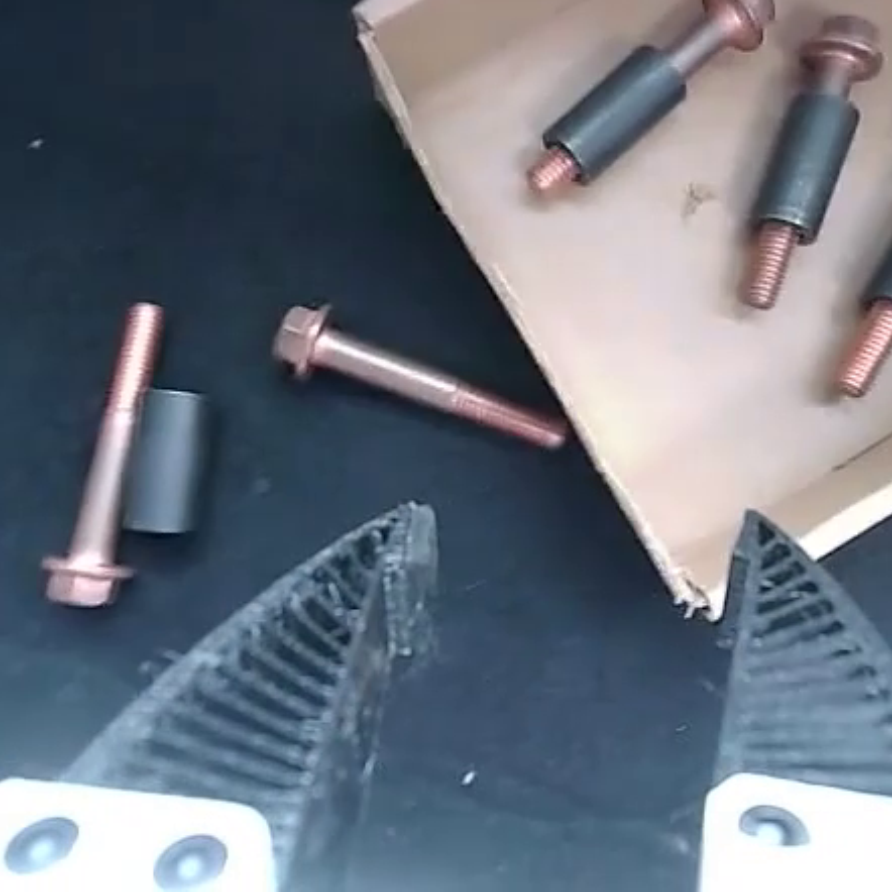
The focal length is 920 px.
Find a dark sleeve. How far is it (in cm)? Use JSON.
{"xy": [166, 463], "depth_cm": 21.7}
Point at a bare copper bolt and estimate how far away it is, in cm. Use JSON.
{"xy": [420, 376], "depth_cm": 22.7}
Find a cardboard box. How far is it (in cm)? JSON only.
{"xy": [646, 455], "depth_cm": 23.0}
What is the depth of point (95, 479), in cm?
22.0
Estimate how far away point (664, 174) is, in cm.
23.6
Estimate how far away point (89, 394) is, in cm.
23.7
